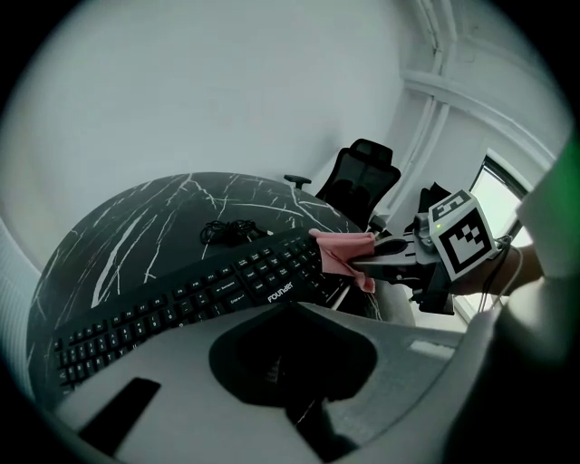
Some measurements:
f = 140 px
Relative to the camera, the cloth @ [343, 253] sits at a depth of twenty centimetres.
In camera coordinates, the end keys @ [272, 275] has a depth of seventeen centimetres.
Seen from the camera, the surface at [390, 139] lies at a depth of one hundred thirty centimetres.
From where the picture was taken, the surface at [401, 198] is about one hundred forty-two centimetres away.
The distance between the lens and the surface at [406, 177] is one hundred thirty-one centimetres.
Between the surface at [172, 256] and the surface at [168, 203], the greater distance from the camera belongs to the surface at [168, 203].
